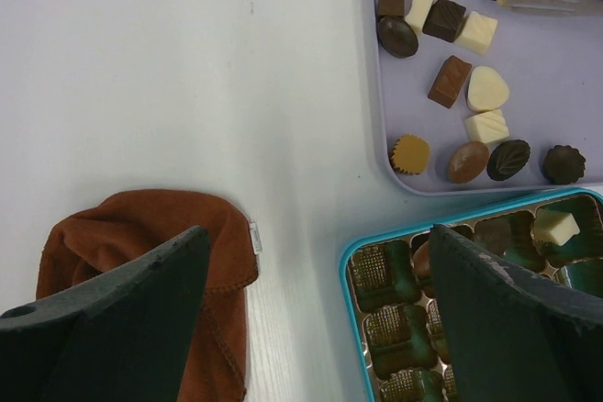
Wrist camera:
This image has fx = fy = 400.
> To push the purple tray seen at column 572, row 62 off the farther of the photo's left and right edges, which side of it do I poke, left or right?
right
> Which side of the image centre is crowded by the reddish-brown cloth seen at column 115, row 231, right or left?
left
